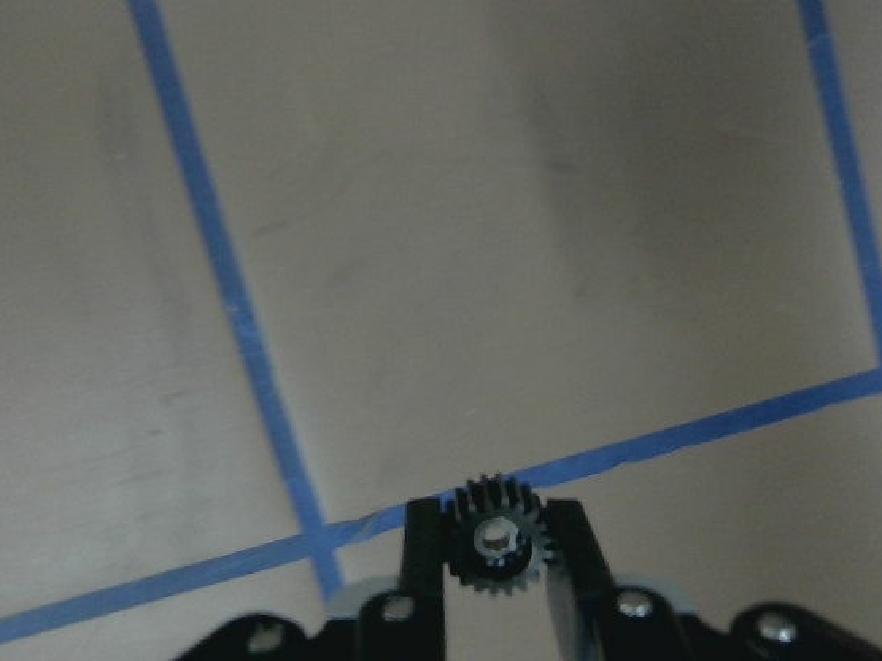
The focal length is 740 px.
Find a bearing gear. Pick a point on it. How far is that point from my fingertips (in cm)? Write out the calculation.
Where the fingertips would meet: pixel (493, 545), depth ≈ 16.0 cm
Bearing gear: pixel (501, 545), depth ≈ 13.9 cm
Ahead = object depth - fingertip depth = 13.9 - 16.0 = -2.1 cm
Right of the fingertips ≈ 0.0 cm
Down from the fingertips ≈ -0.7 cm
Straight-line distance = √(ahead² + right² + down²) = √((-2.1)² + 0.0² + (-0.7)²) = 2.2 cm
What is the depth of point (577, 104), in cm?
27.5
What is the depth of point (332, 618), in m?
0.111
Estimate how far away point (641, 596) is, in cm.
11.1
